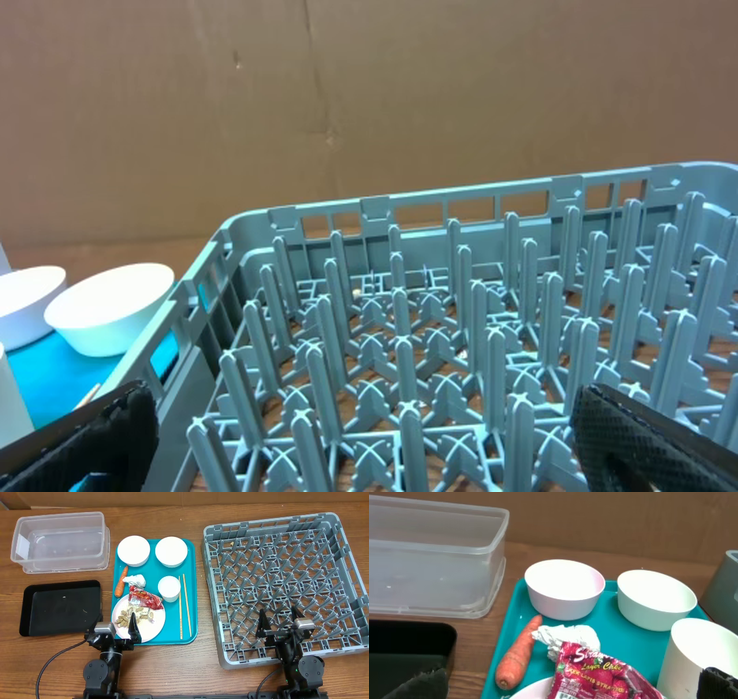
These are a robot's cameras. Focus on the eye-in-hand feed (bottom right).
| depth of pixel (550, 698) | 24.8 centimetres |
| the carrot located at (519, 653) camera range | 28.8 centimetres |
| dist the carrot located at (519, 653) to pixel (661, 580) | 26.9 centimetres |
